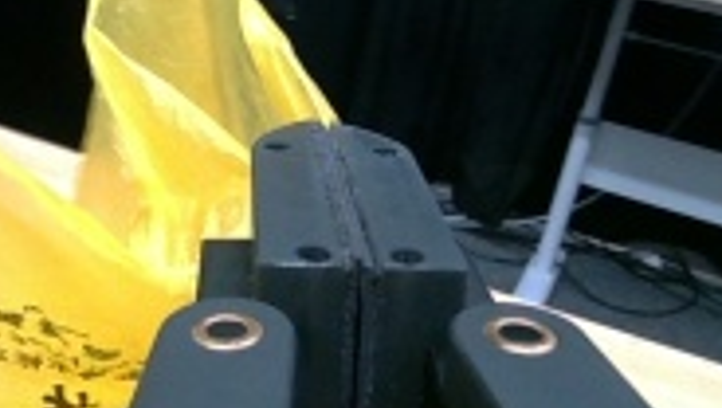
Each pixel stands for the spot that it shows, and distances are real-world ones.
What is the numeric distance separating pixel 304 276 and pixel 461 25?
2.08 meters

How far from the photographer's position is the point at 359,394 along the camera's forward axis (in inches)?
3.34

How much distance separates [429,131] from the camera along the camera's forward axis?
2244 millimetres

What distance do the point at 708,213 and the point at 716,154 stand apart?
0.12 meters

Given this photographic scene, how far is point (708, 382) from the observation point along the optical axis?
20.60 inches

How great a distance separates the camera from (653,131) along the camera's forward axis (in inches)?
76.97

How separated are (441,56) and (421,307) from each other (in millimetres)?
2116

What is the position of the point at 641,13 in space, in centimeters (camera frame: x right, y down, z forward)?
(56.8, -39.3, 180.9)

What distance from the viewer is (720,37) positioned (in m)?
1.85

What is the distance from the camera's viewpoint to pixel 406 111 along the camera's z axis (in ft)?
7.37

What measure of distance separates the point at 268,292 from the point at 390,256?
1.2 centimetres

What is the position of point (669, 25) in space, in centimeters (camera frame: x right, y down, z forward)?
(64.1, -38.0, 186.7)

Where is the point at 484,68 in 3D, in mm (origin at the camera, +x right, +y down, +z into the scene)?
(286, -323, 2058)

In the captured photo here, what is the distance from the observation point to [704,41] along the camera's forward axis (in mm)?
1860

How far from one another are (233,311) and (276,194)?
2.5 centimetres

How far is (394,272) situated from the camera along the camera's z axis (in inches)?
3.20

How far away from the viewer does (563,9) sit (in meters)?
1.94
